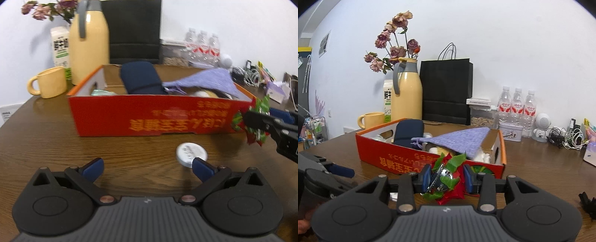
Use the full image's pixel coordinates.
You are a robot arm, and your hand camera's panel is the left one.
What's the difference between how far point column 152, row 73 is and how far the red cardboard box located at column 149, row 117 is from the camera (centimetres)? Point column 152, row 73 sits 5.3 cm further back.
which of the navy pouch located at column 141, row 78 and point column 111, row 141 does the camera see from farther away My answer is the navy pouch located at column 141, row 78.
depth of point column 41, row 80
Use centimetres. It's about 29.6 cm away.
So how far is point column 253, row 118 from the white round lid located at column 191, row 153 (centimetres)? They're about 9.0 cm apart.
